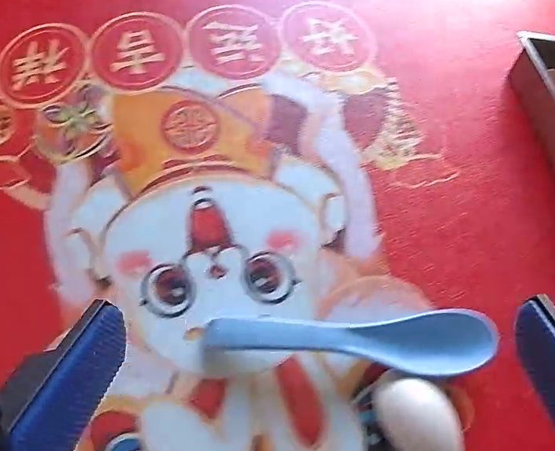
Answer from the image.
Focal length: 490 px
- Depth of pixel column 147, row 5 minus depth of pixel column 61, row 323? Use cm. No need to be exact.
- ~11 cm
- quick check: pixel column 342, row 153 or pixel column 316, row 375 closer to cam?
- pixel column 316, row 375
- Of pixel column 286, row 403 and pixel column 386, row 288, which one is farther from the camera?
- pixel column 386, row 288
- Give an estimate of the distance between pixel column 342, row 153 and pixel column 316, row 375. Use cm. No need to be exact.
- ~14 cm
